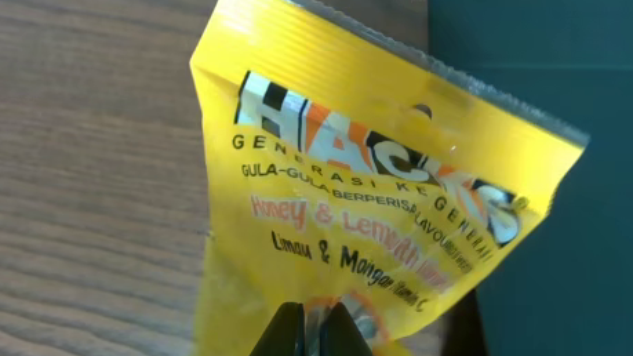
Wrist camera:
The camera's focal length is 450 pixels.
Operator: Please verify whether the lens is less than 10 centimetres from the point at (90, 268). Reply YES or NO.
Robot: NO
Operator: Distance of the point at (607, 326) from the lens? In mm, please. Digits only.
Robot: 238
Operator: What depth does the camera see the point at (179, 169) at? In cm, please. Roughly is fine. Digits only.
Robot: 25
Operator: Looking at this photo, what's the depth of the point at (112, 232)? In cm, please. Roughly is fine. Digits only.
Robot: 24
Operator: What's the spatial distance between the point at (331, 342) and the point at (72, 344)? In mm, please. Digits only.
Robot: 215
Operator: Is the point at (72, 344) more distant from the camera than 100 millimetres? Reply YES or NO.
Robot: YES
